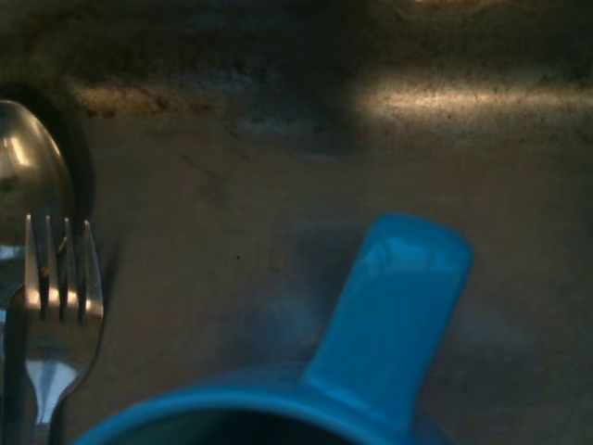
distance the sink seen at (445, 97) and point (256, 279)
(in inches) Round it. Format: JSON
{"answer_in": 3}
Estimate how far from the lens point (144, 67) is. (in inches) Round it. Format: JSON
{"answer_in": 7}
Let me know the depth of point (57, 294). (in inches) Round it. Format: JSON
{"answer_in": 7}
